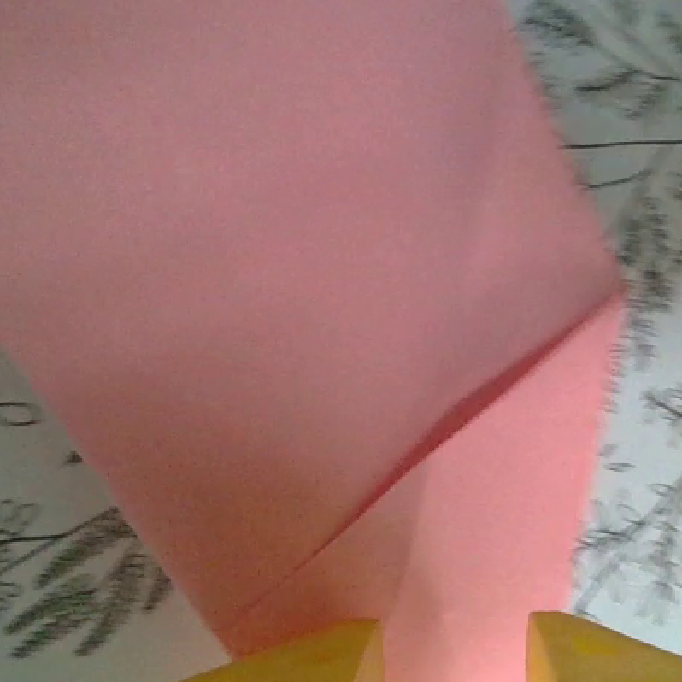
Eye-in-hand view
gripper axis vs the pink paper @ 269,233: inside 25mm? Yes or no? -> No
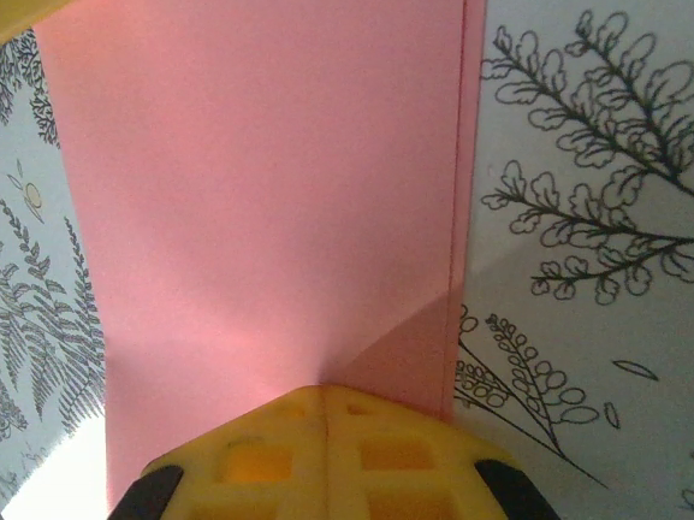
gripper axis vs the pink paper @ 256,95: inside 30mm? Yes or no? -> No
